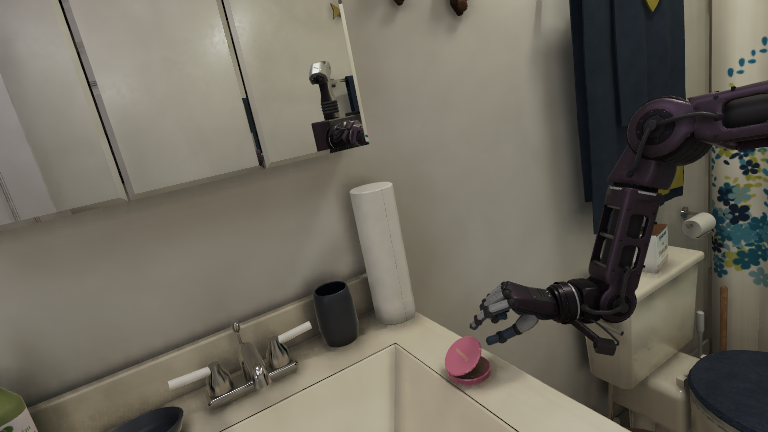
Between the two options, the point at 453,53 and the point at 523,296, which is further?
the point at 453,53

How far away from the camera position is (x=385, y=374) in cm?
75.1

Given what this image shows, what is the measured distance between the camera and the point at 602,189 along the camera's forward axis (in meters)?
1.16

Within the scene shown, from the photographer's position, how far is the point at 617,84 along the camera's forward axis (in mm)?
1144

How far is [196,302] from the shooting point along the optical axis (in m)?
0.76

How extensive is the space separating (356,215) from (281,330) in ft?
0.88

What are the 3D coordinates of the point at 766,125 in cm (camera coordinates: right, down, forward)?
(43.9, -10.4, 48.0)

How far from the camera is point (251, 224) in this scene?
0.79 m

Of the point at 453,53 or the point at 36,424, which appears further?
the point at 453,53

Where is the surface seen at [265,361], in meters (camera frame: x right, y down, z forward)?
(-0.228, 0.280, 0.805)

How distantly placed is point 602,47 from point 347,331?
95.9 centimetres

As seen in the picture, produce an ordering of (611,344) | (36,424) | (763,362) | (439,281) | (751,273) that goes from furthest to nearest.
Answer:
(751,273)
(763,362)
(439,281)
(36,424)
(611,344)

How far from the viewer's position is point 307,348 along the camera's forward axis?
0.82 m

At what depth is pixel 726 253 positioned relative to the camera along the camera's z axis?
1.63 meters

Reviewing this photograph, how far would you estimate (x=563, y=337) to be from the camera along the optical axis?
132.2 centimetres

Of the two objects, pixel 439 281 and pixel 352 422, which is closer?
pixel 352 422

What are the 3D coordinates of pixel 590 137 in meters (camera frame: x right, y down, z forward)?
(0.551, -0.210, 1.118)

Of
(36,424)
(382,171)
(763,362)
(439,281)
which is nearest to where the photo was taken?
(36,424)

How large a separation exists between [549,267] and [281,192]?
840 mm

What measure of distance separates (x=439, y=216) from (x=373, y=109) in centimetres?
30.2

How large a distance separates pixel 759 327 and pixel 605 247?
1.55 meters

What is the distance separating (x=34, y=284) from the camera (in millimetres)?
635

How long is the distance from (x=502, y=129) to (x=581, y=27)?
0.34m
